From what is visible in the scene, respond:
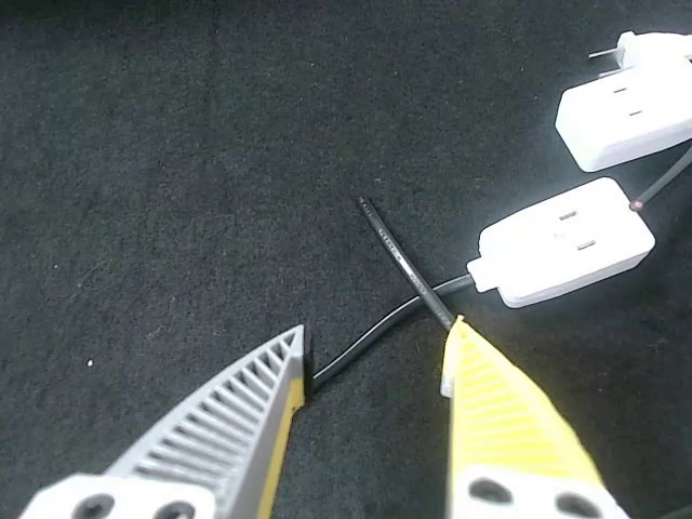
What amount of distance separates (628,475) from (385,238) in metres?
0.110

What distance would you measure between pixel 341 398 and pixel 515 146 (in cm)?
12.3

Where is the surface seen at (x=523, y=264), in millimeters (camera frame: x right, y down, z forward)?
(63, 4, 163)

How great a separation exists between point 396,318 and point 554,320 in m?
0.055

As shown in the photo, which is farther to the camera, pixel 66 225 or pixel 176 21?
pixel 176 21

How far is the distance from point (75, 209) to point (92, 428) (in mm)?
99

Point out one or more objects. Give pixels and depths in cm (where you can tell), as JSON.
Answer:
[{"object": "black table", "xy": [163, 162], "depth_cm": 22.8}, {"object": "black cable", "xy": [351, 350]}]

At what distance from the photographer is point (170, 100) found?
0.798 ft

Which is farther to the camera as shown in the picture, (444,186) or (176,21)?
(176,21)

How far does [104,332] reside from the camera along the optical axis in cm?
19.8

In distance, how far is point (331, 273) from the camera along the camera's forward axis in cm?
19.3

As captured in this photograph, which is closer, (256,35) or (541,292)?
(541,292)

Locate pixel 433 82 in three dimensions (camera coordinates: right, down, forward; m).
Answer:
(0.044, -0.077, 0.222)

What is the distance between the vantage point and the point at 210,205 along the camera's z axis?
0.703 feet

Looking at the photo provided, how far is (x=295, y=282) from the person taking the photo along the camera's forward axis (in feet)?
0.635

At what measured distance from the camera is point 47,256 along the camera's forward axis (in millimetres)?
217

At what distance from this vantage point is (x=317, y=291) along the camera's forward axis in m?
0.191

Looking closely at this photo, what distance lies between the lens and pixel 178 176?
0.223 m
